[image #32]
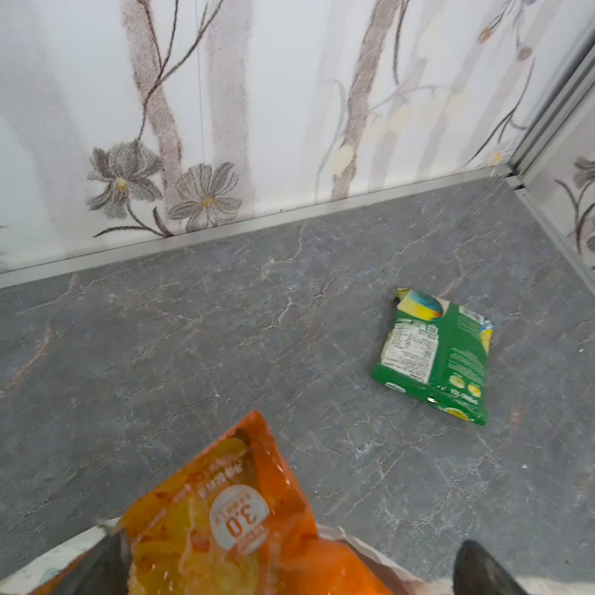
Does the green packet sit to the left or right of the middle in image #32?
right

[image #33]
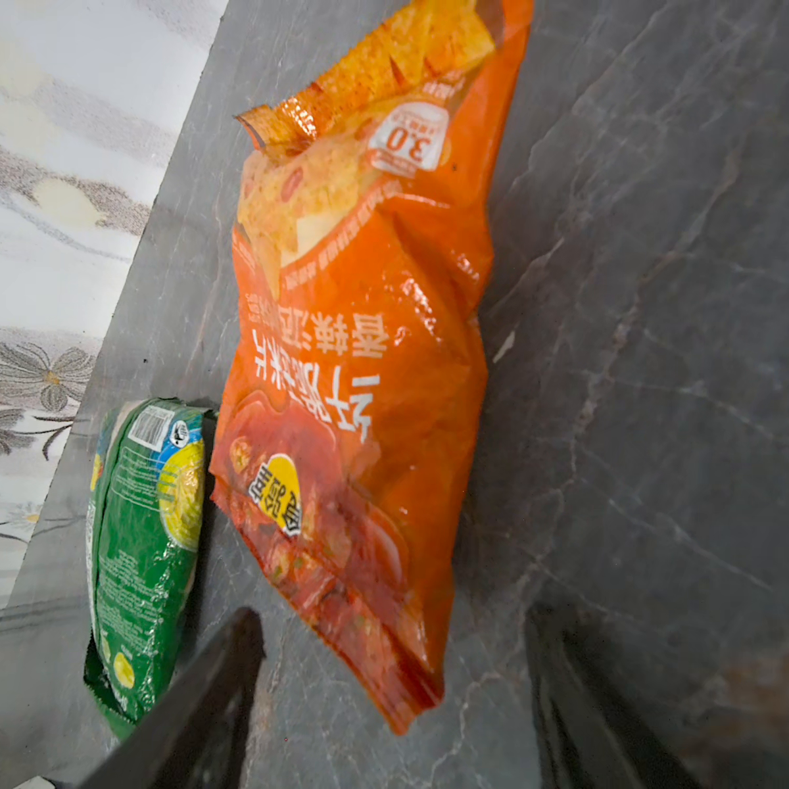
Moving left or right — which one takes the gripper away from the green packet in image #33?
right

